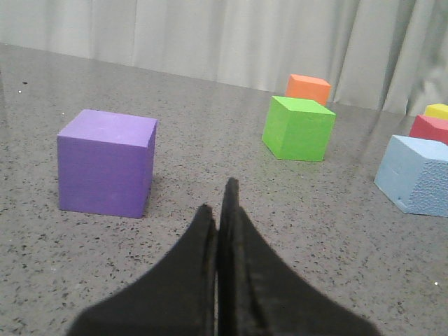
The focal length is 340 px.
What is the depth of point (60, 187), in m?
0.246
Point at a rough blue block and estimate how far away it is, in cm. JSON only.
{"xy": [416, 175], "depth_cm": 32.9}
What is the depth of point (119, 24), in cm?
71.8
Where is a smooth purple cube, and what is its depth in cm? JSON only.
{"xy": [106, 162], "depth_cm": 24.0}
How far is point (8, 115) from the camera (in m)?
0.394
